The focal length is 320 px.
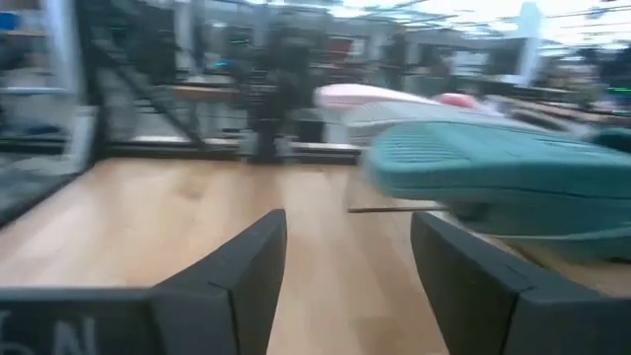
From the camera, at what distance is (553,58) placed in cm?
310.5

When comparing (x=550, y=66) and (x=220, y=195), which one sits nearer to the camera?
(x=220, y=195)

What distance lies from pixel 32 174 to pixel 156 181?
205 millimetres

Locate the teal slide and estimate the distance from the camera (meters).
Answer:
(503,173), 0.164 meters

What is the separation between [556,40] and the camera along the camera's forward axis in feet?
10.064

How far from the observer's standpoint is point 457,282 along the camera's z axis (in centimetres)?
7.8

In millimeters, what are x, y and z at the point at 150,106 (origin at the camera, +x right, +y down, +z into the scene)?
(-366, -162, 706)

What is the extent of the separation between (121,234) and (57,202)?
154 millimetres

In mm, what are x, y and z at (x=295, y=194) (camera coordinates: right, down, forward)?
(-39, 28, 612)

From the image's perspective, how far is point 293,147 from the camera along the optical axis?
80.2cm

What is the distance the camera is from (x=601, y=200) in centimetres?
16.8

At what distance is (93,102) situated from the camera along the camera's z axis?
64.9cm

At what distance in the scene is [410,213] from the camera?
1.913 feet

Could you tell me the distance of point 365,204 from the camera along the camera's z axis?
23.59 inches

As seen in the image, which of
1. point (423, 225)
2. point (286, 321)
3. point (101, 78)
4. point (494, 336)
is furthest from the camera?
point (101, 78)

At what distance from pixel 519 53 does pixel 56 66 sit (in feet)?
12.400

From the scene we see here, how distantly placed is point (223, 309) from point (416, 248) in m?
0.063

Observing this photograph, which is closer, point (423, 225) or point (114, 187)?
point (423, 225)
